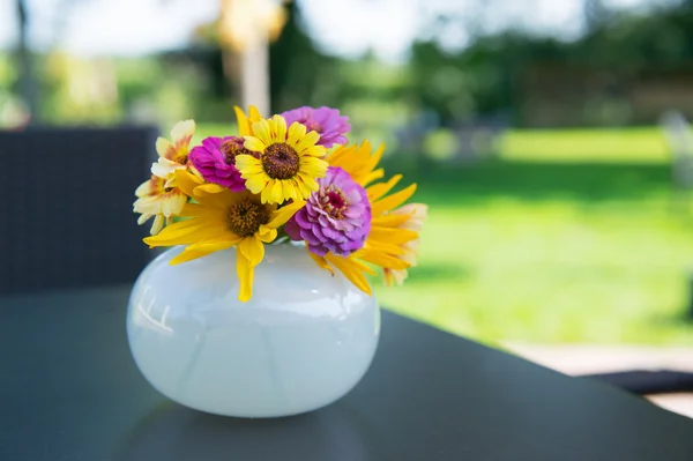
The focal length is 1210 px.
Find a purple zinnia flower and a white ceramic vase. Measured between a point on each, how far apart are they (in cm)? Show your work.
Purple zinnia flower: at (333, 216), depth ≈ 66.2 cm
White ceramic vase: at (252, 335), depth ≈ 66.0 cm
Gap across the image ≈ 7.9 cm
Depth gap = 66.2 − 66.0 = 0.2 cm
Total distance = √(gap across the image² + depth gap²) = √(7.9² + 0.2²) = 7.9 cm
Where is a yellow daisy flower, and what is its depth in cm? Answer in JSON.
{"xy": [224, 228], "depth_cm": 66.5}
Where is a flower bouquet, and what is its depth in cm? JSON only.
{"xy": [266, 262], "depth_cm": 67.7}
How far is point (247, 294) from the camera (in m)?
0.653
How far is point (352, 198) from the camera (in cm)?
67.2
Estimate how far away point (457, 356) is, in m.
0.819
